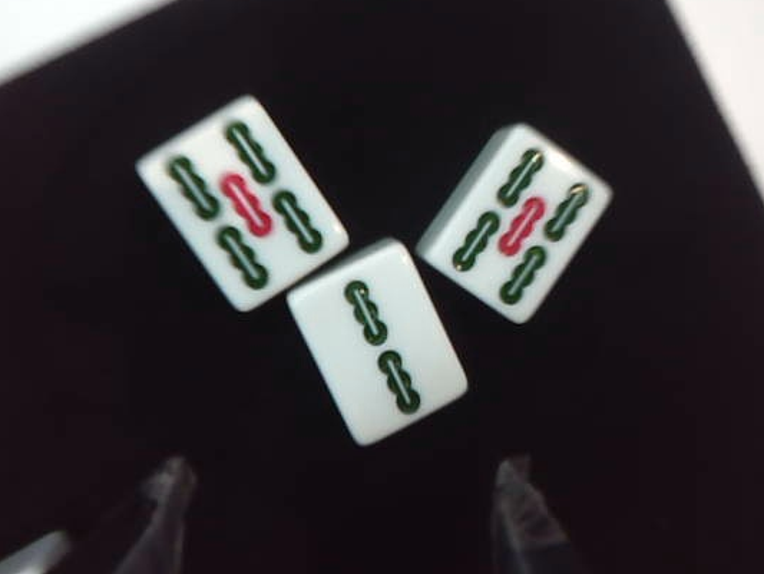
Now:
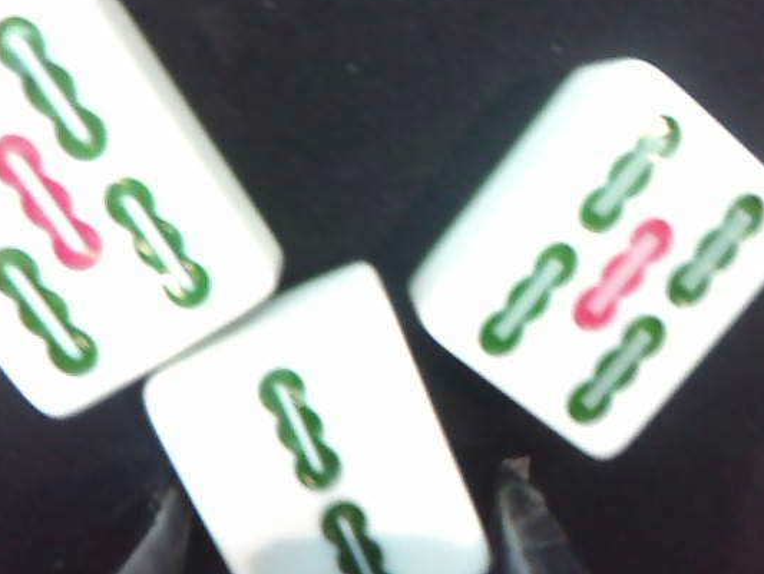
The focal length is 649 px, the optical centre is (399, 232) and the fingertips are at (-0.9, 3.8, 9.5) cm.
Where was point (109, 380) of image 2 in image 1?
[273, 290]
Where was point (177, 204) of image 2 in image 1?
[306, 203]
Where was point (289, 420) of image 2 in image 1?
[360, 307]
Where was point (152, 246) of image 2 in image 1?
[295, 223]
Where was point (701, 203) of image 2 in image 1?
[557, 189]
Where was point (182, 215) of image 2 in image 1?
[309, 208]
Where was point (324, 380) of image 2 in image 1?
[377, 286]
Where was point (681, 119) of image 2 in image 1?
[544, 149]
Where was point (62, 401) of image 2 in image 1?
[248, 301]
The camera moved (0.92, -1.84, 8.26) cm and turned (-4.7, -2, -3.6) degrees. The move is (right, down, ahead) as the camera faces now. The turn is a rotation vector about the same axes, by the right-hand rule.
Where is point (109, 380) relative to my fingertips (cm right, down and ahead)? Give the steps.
Match in image 1: (273, 290)
Lens distortion: small
With the camera's turn undone = (273, 290) rotated by (4.7, 2, 3.6) degrees = (295, 229)
Shift in x = 295 - 109 = 186 px
Pixels from centre = 295 - 399 = -104 px
Depth = (focal length * move right - pixels from centre * move ahead) / shift = (649 * 0.92 - (-104) * 8.26) / 186 = (597.08 - (-859.04)) / 186 = 1456.12 / 186 = 7.8 cm
Right of the camera = (x - centre x) * depth / focal length = (109 - 399) * 7.8 / 649 = -3.5 cm
Down from the camera = (y - centre y) * depth / focal length = (380 - 232) * 7.8 / 649 = 1.8 cm
From the fingertips = (right, down, depth) - fingertips = (-3.5, 1.8, 7.8) - (-0.9, 3.8, 9.5) = (-2.6, -2.0, -1.7) cm
Between the fingers? no
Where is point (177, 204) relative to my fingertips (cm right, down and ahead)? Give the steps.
Match in image 1: (306, 203)
Lens distortion: small
With the camera's turn undone = (306, 203) rotated by (4.7, 2, 3.6) degrees = (332, 145)
Shift in x = 332 - 177 = 155 px
Pixels from centre = 332 - 399 = -67 px
Depth = (focal length * move right - pixels from centre * move ahead) / shift = (649 * 0.92 - (-67) * 8.26) / 155 = (597.08 - (-553.42)) / 155 = 1150.5 / 155 = 7.4 cm
Right of the camera = (x - centre x) * depth / focal length = (177 - 399) * 7.4 / 649 = -2.5 cm
Down from the camera = (y - centre y) * depth / focal length = (204 - 232) * 7.4 / 649 = -0.3 cm
From the fingertips = (right, down, depth) - fingertips = (-2.5, -0.3, 7.4) - (-0.9, 3.8, 9.5) = (-1.6, -4.1, -2.1) cm
Between the fingers? no
